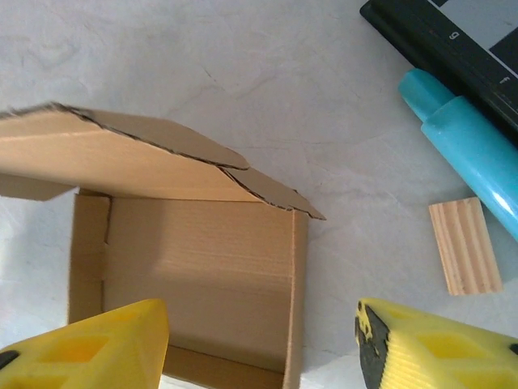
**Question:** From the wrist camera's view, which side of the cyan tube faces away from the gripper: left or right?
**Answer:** right

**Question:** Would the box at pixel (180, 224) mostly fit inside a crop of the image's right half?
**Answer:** no

